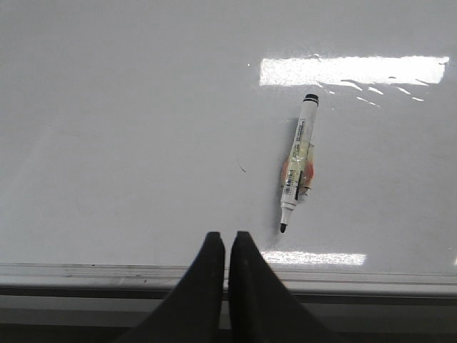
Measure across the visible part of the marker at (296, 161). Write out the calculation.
Actual size ≈ 14.0 cm
Edge pixels: (281, 231), (312, 94)
Size in pixels = √((312 − 281)² + (231 − 94)²) = 140 px
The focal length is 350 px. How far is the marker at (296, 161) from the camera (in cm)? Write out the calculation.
Distance from the camera = focal length × actual size / size in pixels = 350 × 14.0 / 140 = 35.0 cm
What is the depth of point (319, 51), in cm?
39.7
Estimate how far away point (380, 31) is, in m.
0.410
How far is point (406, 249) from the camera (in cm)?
32.8
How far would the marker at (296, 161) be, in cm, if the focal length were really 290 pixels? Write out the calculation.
Distance from the camera = focal length × actual size / size in pixels = 290 × 14.0 / 140 = 29.0 cm
